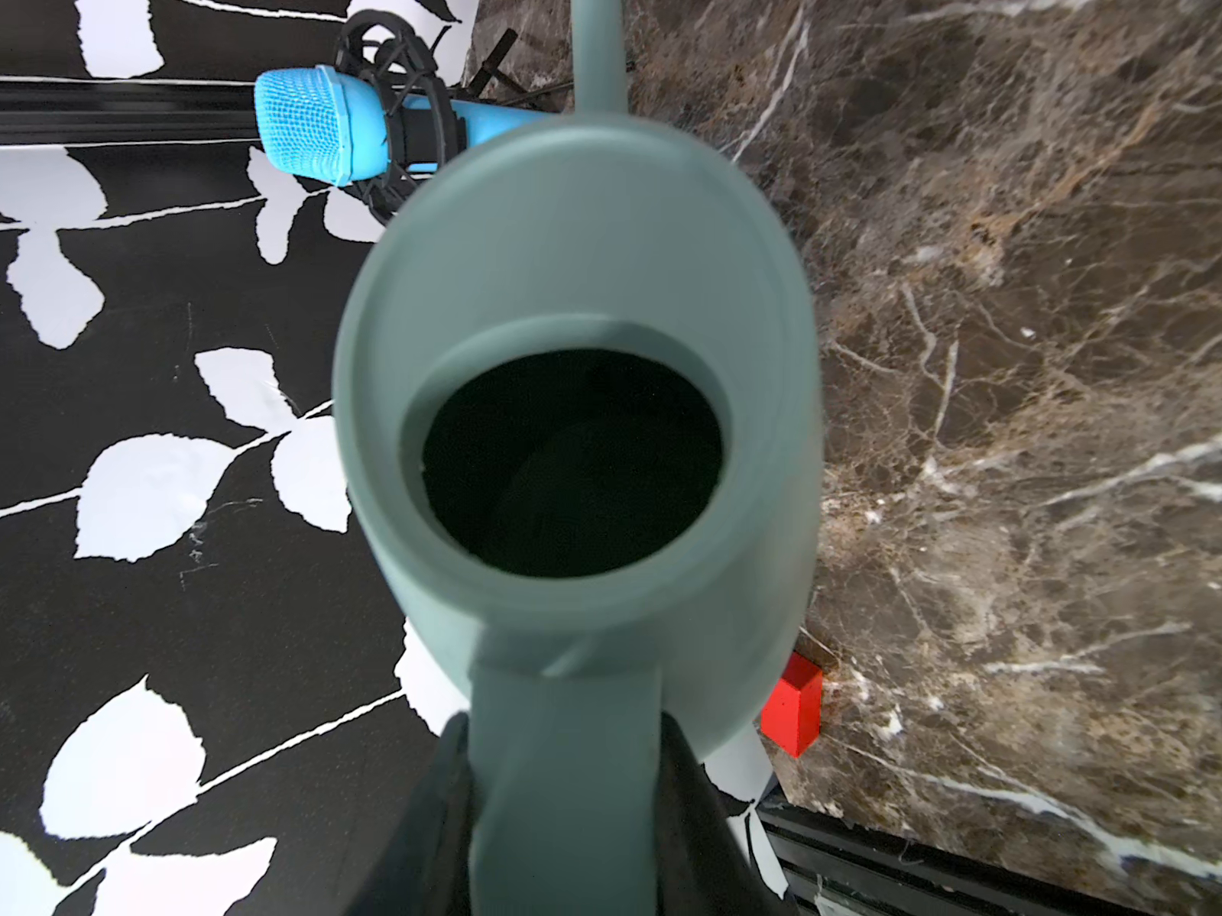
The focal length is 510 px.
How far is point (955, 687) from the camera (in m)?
0.278
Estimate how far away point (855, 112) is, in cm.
24.4
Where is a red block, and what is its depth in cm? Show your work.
Pixel: (792, 711)
Edges: (779, 744), (818, 668)
Apparent span = sqrt((818 - 779)**2 + (744 - 668)**2) = 85 px
Real span ~ 6.0 cm
Depth = focal length * real span / apparent span = 510 * 6.0 / 85 = 36.0 cm
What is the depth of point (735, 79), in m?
0.288
